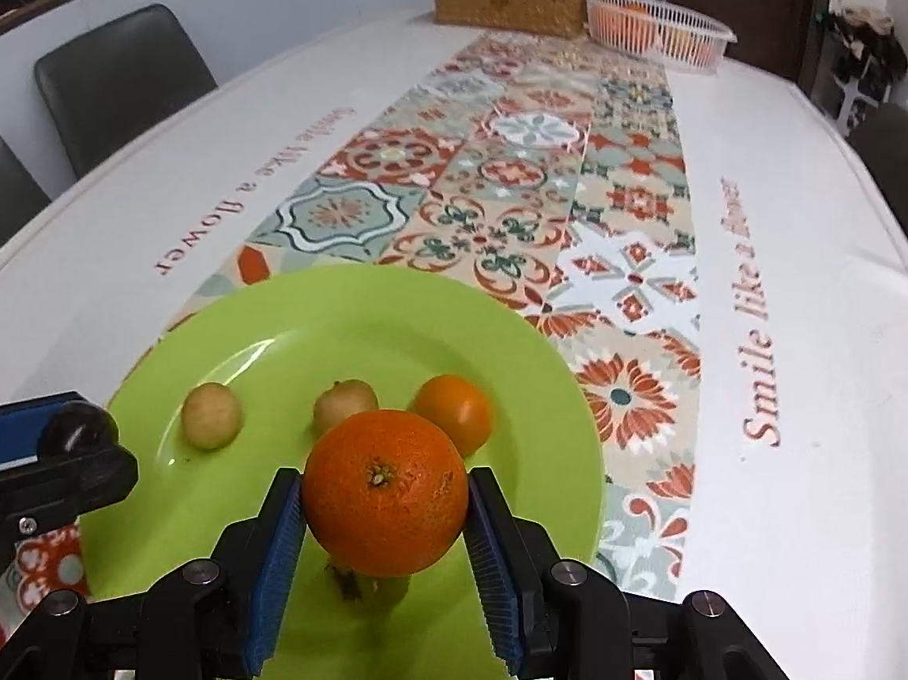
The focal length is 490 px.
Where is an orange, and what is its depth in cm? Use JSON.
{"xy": [383, 480], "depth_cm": 10.1}
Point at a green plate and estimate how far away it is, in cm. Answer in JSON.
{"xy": [347, 676], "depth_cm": 13.3}
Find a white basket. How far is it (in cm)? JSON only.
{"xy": [646, 28], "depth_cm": 54.0}
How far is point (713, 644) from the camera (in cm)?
5.3
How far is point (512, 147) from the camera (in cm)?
36.7
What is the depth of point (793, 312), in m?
0.227
